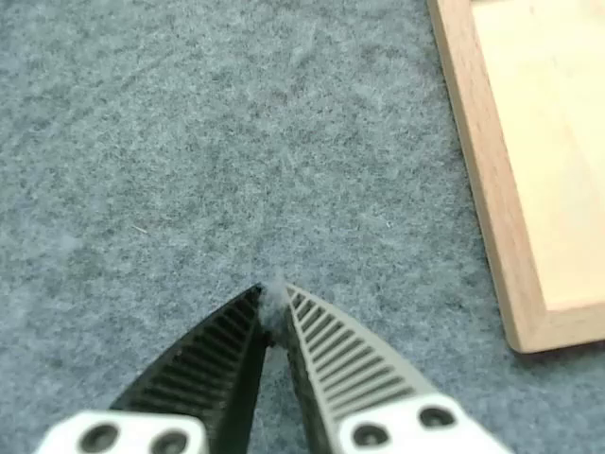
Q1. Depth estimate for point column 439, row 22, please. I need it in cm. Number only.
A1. 13.1

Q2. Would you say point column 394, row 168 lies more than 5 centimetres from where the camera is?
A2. yes

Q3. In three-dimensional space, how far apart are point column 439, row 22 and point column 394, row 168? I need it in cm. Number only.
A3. 4.6

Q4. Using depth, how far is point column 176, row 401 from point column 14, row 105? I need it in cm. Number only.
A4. 12.3

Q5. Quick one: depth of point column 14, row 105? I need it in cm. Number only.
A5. 14.7

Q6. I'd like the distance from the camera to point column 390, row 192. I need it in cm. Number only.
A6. 13.5

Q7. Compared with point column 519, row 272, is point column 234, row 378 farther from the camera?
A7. no

